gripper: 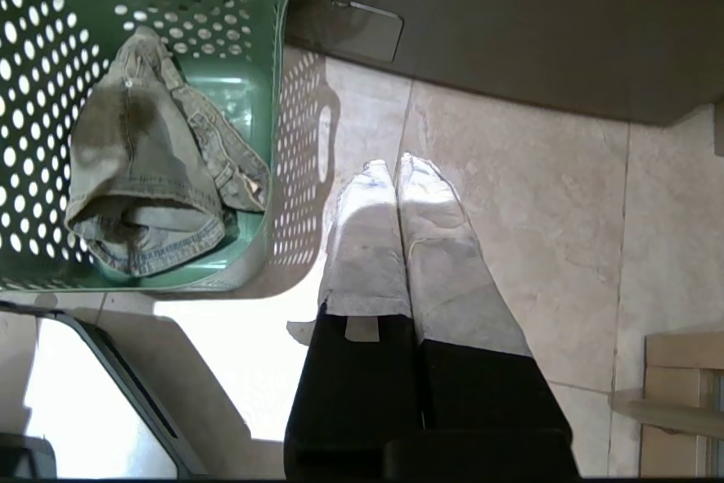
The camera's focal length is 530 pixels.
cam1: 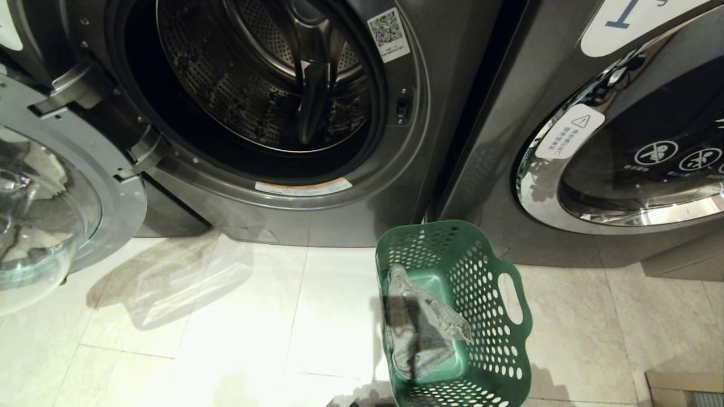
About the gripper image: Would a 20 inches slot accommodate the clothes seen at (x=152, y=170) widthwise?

Yes.

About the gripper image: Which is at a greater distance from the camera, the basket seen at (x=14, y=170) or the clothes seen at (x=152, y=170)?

The clothes.

